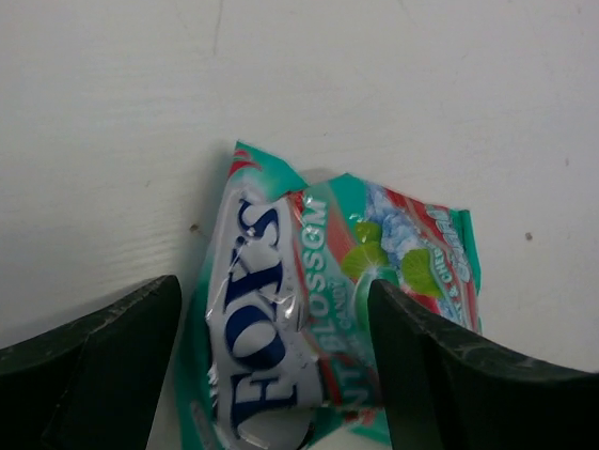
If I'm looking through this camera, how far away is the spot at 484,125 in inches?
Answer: 10.0 inches
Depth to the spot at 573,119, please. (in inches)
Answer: 12.0 inches
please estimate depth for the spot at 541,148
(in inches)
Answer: 11.0 inches
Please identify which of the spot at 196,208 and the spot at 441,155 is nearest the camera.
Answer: The spot at 196,208
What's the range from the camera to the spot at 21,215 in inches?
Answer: 5.2 inches
